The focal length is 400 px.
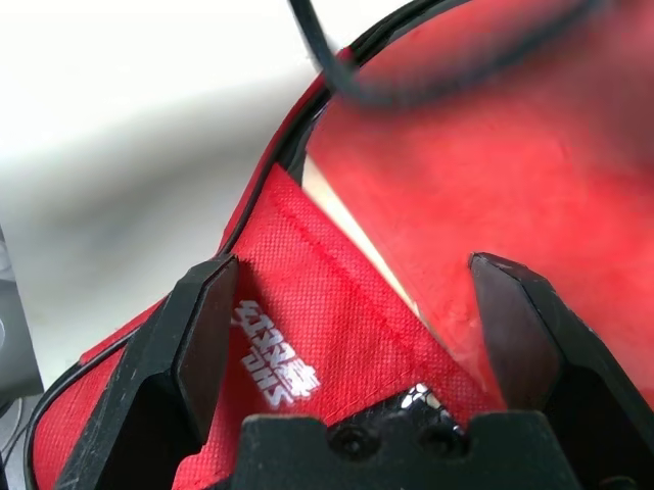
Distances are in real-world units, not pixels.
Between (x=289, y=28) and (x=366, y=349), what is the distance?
0.129 meters

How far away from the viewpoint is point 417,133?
0.455 ft

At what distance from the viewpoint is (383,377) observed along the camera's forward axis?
11.6cm

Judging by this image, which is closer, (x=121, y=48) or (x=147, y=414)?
(x=147, y=414)

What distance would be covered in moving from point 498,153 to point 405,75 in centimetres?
4.4

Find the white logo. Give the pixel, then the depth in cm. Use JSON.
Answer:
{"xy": [275, 352], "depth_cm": 12.4}

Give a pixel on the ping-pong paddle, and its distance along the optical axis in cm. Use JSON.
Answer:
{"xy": [510, 174], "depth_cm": 13.1}

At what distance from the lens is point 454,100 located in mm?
140

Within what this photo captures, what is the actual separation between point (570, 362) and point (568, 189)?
0.072 metres

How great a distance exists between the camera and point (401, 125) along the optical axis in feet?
0.461

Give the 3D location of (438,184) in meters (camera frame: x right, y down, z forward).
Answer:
(0.039, -0.020, 0.133)

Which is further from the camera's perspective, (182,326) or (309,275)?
(309,275)

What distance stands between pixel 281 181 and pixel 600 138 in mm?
104

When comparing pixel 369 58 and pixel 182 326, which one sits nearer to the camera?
pixel 182 326

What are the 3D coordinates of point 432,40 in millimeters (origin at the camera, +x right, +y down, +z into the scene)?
(41, -75, 147)

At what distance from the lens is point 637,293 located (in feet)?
0.374

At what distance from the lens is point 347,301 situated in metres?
0.124

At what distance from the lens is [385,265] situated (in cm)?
12.8

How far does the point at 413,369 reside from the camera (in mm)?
116
